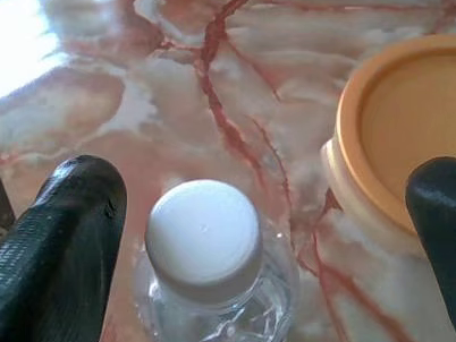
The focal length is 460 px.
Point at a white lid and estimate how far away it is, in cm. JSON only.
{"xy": [204, 233], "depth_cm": 10.7}
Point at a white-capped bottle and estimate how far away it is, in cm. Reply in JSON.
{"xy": [217, 278], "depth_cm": 10.3}
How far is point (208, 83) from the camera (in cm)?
30.7
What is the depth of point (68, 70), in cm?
31.8
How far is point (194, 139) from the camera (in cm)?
28.3
